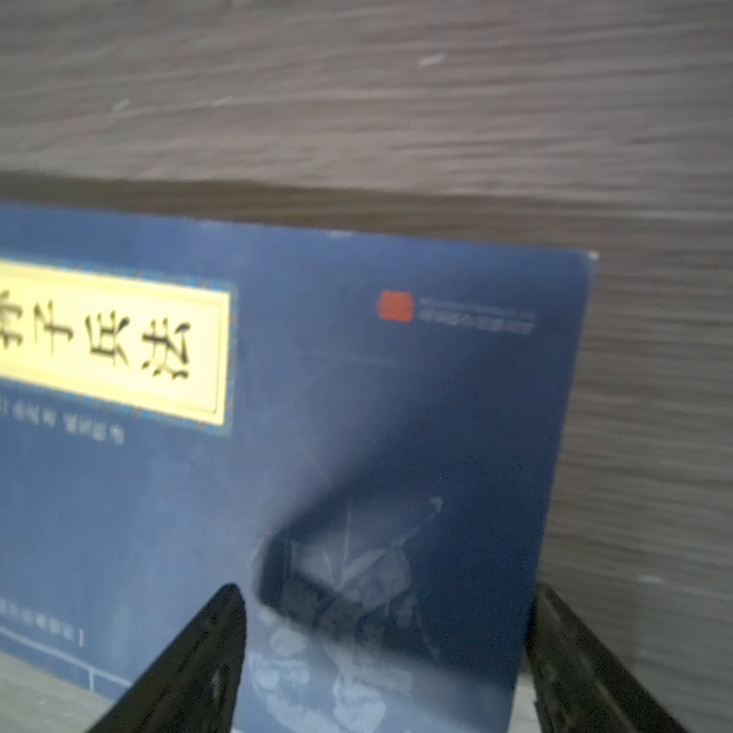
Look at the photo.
Moving left or right — which one takes the gripper toward the yellow title label?
Answer:
left
Keeping the outermost navy book where it is, which way must the yellow title label be moved to reach it, right or left?
Answer:
right
Would a 0.4 inches forward shift leave the gripper's fingertips short of the outermost navy book?
Answer:
Yes.
